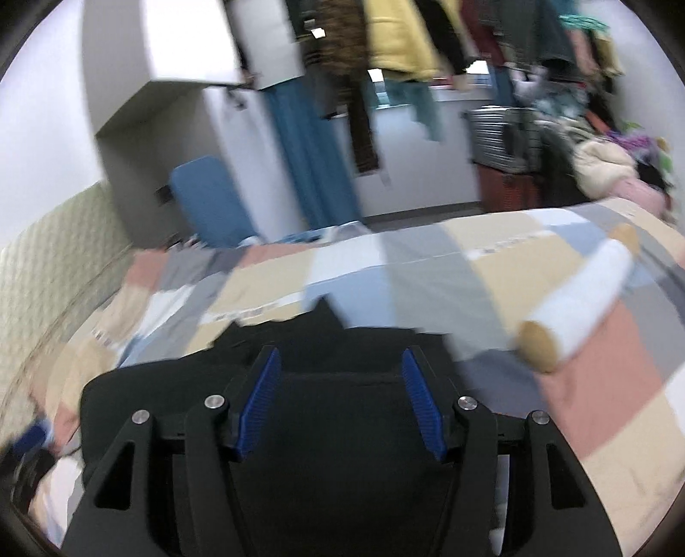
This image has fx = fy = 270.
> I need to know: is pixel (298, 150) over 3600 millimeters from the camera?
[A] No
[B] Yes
A
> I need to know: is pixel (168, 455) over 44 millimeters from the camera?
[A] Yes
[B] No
A
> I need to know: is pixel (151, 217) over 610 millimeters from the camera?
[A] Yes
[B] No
A
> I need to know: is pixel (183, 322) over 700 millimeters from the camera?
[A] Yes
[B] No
B
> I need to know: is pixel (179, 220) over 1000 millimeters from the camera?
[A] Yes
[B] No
A
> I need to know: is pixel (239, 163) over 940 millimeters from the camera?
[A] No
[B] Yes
B
